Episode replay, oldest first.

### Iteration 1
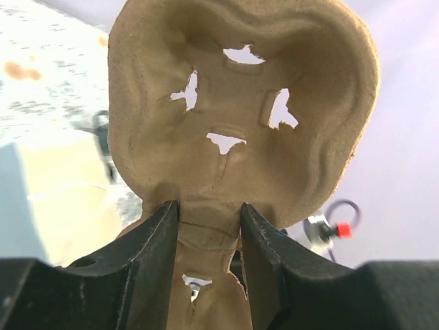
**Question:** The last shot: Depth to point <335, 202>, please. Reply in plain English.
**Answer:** Point <335, 202> lies at roughly 0.808 m from the camera.

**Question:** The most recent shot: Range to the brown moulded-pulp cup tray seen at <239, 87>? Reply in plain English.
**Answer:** The brown moulded-pulp cup tray seen at <239, 87> lies at roughly 0.154 m from the camera.


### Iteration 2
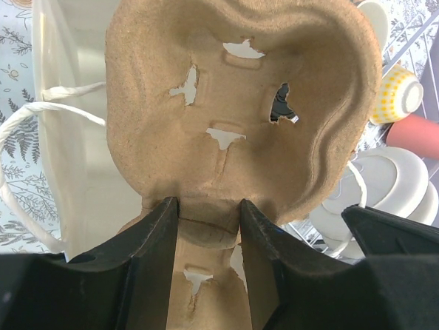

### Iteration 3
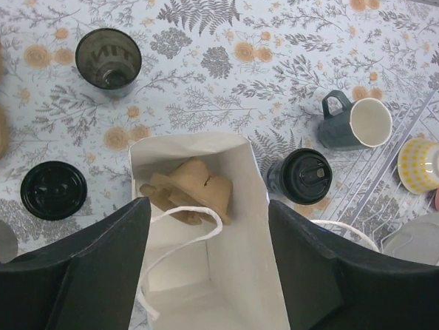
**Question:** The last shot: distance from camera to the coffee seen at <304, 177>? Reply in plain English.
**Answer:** Relative to the camera, the coffee seen at <304, 177> sits at a depth of 0.451 m.

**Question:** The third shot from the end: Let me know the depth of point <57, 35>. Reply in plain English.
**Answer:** The photo places point <57, 35> at a depth of 0.672 m.


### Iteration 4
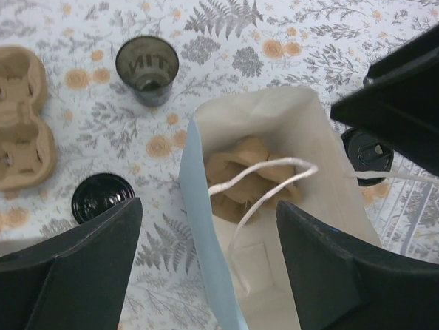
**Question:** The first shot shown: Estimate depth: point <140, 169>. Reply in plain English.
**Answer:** Point <140, 169> sits 0.135 m from the camera.

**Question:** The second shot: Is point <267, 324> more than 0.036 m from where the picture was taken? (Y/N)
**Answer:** Y

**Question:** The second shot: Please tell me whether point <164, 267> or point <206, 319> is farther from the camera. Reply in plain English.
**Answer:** Given point <164, 267> and point <206, 319>, the farther one from the lens is point <206, 319>.

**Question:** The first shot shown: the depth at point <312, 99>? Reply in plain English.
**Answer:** Looking through the camera, point <312, 99> is about 0.129 m away.

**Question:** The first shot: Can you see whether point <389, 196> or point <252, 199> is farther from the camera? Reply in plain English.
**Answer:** Of point <389, 196> and point <252, 199>, the camera is farther from point <389, 196>.

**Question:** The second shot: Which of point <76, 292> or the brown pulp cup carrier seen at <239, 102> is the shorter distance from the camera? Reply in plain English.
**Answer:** Comparing how far point <76, 292> and the brown pulp cup carrier seen at <239, 102> are from the camera, the nearer is point <76, 292>.

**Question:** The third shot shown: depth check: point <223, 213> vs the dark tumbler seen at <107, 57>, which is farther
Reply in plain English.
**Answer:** Between point <223, 213> and the dark tumbler seen at <107, 57>, the more distant from the lens is the dark tumbler seen at <107, 57>.

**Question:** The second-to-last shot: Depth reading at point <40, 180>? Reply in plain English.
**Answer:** By my estimate, point <40, 180> is 0.426 m from the camera.

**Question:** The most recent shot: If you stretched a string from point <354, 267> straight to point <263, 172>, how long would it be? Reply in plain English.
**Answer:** Between point <354, 267> and point <263, 172>, the distance is 0.222 m.

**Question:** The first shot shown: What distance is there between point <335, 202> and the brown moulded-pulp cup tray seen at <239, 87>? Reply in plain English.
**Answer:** The segment joining point <335, 202> and the brown moulded-pulp cup tray seen at <239, 87> has a length of 0.737 m.

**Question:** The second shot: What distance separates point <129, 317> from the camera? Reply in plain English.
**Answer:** In camera coordinates, point <129, 317> has a depth of 0.060 m.

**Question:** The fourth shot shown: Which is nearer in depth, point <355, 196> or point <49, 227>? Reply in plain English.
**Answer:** Of point <49, 227> and point <355, 196>, the one nearer the lens is point <355, 196>.

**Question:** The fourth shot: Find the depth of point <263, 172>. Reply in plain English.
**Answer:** Point <263, 172> has a depth from the camera of 0.292 m.

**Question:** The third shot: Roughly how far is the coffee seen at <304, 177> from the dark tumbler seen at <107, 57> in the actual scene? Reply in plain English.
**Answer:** A string stretched from the coffee seen at <304, 177> to the dark tumbler seen at <107, 57> would measure 0.370 m.

